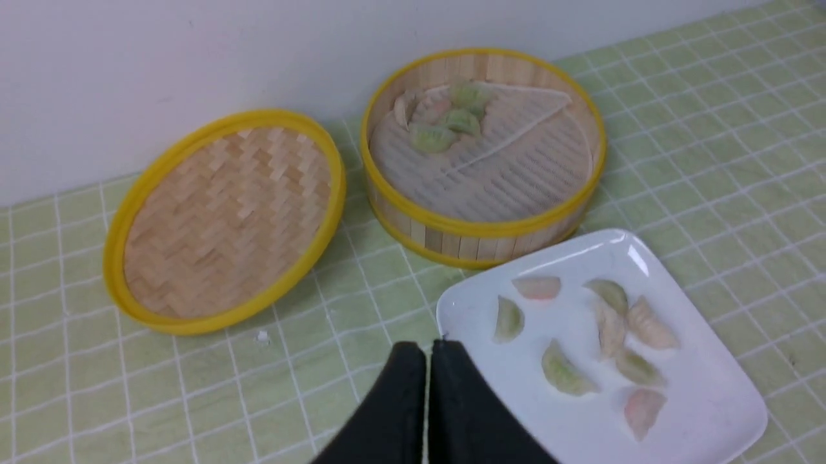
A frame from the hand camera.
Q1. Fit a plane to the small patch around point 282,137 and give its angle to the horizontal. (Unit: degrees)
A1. About 26°.

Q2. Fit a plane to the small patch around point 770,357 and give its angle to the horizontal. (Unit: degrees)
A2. About 0°.

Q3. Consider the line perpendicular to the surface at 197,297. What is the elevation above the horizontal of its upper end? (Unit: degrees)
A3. About 72°.

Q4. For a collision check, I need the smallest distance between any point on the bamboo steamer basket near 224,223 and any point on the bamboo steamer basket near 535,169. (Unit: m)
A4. About 0.024 m.

